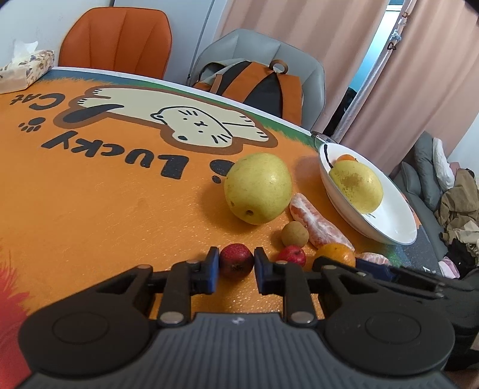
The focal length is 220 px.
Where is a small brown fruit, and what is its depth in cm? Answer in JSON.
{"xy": [295, 234], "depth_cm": 19.1}
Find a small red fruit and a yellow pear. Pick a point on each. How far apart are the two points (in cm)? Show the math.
Small red fruit: at (236, 261), depth ≈ 13.9 cm
Yellow pear: at (258, 185), depth ≈ 17.4 cm
Offset across the image ≈ 5.3 cm
Depth offset = 17.4 - 13.9 = 3.5 cm
Total distance = sqrt(offset across the image^2 + depth offset^2) = sqrt(5.3^2 + 3.5^2) = 6.4 cm
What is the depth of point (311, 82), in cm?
67.1
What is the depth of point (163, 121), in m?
0.29
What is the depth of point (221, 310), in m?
0.14
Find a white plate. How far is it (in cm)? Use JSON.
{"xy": [391, 224], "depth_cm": 29.6}
